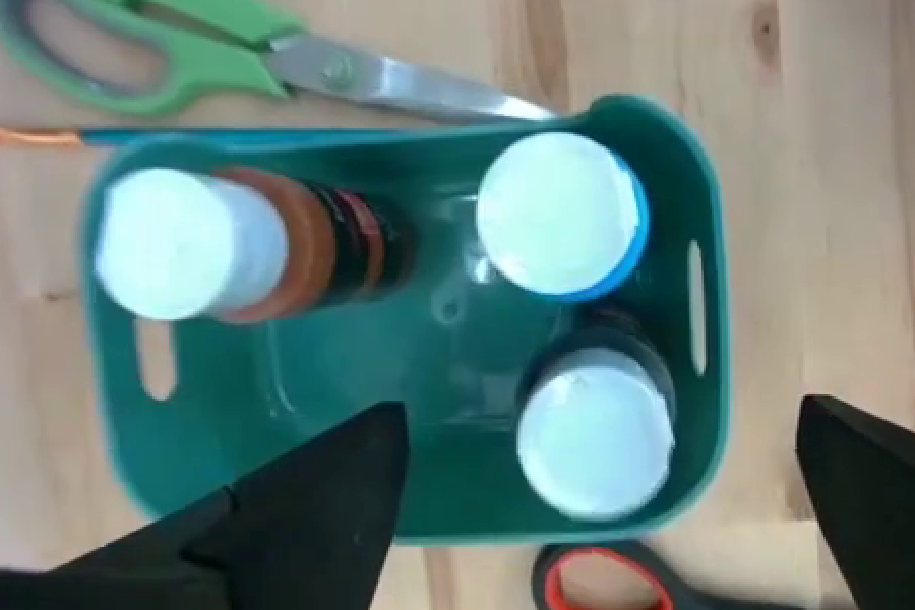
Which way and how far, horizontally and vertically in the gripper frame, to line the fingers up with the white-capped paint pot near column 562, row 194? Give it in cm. 1.0 left, 3.7 up
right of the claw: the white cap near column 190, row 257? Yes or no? no
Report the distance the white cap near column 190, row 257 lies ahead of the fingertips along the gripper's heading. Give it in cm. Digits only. 1.6
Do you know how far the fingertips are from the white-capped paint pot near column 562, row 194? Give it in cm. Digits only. 4.0
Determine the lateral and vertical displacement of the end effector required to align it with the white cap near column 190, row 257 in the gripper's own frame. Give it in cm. 7.5 left, 2.5 up
